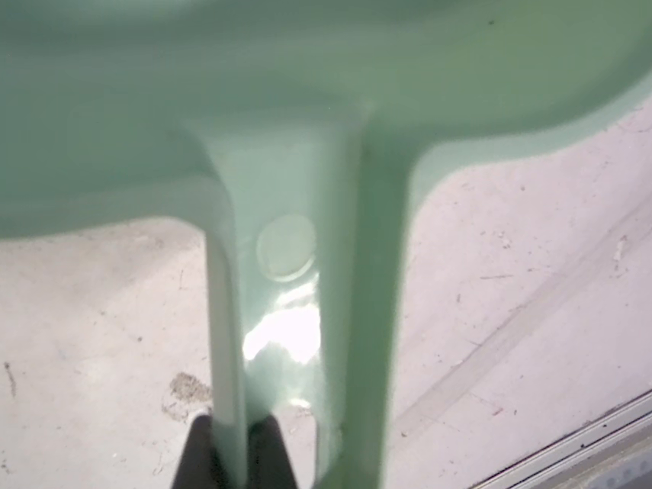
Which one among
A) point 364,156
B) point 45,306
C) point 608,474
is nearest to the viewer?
point 364,156

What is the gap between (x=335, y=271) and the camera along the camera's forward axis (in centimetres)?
8.2

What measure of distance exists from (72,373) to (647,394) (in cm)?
28.2

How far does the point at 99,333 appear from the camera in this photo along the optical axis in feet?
0.418

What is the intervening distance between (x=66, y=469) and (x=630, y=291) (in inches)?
8.10

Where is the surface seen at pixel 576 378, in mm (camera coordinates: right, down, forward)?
(104, 50, 255)

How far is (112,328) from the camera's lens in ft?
0.419

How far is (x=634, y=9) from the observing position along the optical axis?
0.084 meters

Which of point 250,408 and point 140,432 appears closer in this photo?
point 250,408

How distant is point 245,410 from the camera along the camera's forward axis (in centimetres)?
8.6

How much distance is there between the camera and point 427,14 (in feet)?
0.302

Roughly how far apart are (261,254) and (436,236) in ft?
0.282

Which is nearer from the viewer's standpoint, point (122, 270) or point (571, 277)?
point (122, 270)

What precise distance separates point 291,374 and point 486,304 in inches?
4.47

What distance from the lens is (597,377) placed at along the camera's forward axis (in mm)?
262

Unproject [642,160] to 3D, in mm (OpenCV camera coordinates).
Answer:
(89, -24, 165)

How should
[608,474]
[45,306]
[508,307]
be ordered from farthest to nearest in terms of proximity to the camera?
[608,474] > [508,307] > [45,306]

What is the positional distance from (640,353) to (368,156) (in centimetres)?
23.2

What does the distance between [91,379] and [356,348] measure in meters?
0.086

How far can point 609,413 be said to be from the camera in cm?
30.3

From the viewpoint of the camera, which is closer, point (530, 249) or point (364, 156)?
point (364, 156)

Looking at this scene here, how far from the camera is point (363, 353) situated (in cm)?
8.8

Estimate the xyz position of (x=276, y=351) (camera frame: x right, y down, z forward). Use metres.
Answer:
(-0.009, 0.015, 0.085)
